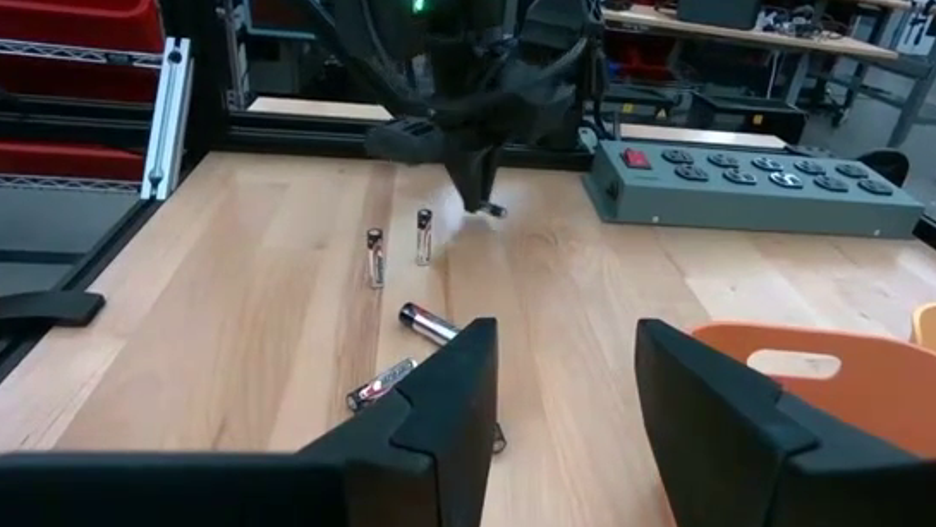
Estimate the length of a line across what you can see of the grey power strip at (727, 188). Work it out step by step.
Real span: about 32.8 cm
Opposite edges: (584, 179), (913, 200)
Span in the image = sqrt((913 - 584)^2 + (200 - 179)^2) = 330 px
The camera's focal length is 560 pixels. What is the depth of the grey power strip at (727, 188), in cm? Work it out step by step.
Distance = focal length * real span / span in the image = 560 * 32.8 / 330 = 55.7 cm
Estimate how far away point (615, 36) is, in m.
3.223
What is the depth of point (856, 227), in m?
0.544
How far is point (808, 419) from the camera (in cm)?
6.6
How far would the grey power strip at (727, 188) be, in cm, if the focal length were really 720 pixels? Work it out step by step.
Distance = focal length * real span / span in the image = 720 * 32.8 / 330 = 71.6 cm
